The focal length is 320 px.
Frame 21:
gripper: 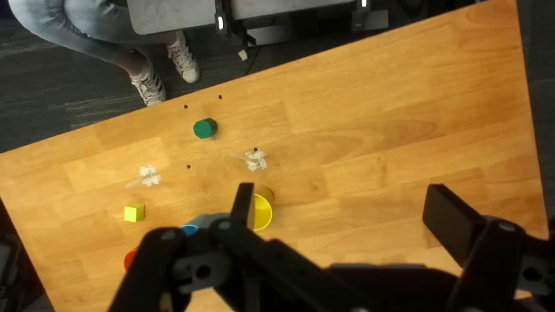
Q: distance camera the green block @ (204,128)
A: 64.2 cm.
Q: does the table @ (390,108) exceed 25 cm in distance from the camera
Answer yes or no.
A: Yes.
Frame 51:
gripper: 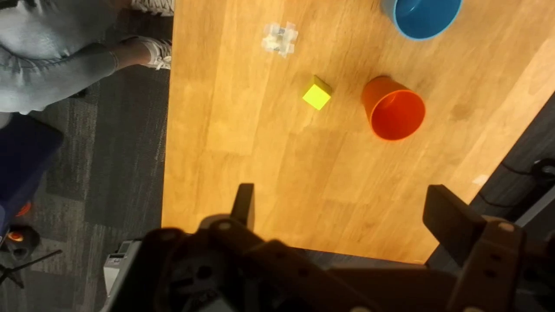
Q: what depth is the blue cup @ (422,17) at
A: Maybe 40.7 cm.
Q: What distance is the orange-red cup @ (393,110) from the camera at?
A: About 49.6 cm.
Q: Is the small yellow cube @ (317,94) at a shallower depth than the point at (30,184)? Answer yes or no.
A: Yes.
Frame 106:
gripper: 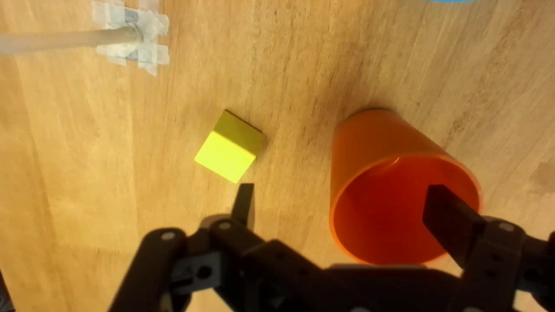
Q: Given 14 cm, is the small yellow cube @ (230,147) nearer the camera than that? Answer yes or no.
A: No.
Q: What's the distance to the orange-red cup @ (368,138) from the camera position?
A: Roughly 17.5 cm from the viewpoint.
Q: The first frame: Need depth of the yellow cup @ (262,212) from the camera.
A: 66.6 cm.
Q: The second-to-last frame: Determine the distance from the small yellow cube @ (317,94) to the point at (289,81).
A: About 5.0 cm.
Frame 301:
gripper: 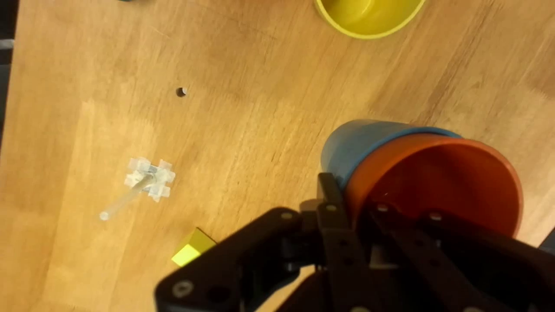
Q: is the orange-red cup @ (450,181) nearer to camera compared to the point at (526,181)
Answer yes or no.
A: Yes.
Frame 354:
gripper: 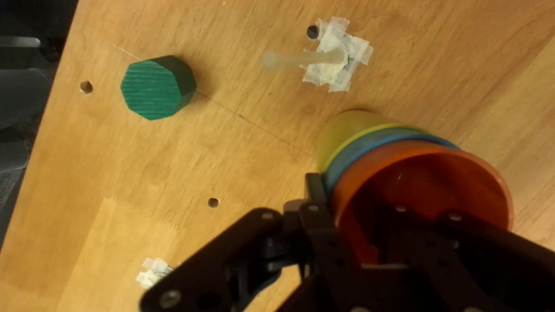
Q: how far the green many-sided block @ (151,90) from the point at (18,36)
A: Roughly 93.2 cm in a straight line.
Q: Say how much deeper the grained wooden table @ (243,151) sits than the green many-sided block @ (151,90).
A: It's 5.5 cm deeper.
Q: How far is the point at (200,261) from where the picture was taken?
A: It's about 9.4 cm away.
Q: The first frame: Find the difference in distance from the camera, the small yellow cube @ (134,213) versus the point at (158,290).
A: The small yellow cube @ (134,213) sits 63.9 cm further back.
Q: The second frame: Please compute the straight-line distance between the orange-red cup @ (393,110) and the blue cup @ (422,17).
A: It comes to 13.9 cm.
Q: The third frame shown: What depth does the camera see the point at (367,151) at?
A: Close to 16.2 cm.
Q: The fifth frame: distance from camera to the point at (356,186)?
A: Maybe 13.6 cm.
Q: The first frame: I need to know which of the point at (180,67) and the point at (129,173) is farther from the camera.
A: The point at (180,67) is farther.
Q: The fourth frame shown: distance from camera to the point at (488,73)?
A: I'd say 30.7 cm.
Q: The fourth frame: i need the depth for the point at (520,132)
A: That's 33.0 cm.
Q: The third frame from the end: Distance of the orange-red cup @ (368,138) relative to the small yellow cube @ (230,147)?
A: Around 8.9 cm.
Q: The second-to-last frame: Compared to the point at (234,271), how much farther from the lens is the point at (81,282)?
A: Estimated 29.1 cm.
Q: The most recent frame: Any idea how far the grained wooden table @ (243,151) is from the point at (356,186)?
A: Around 13.7 cm.
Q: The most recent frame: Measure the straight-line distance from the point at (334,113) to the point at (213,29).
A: Just about 10.7 cm.
